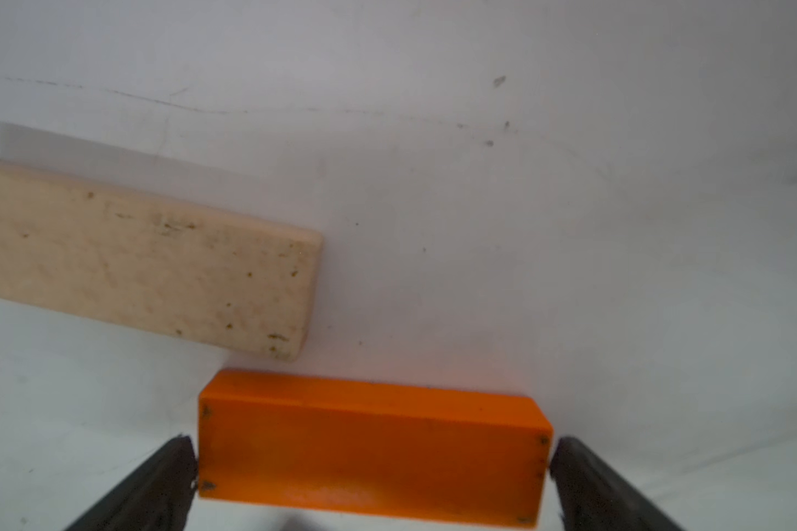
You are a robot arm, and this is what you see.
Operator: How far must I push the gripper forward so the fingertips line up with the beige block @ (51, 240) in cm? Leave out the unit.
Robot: 1.5
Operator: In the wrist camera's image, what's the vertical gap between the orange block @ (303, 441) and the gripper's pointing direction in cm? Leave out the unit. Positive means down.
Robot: -0.7
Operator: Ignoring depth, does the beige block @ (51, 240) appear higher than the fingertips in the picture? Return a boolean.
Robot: True
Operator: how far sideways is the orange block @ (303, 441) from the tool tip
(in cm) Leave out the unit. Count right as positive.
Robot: -1.7
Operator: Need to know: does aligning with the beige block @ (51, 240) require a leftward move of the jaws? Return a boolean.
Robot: True
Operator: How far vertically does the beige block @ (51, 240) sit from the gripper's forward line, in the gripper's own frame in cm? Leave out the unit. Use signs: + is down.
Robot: -5.2
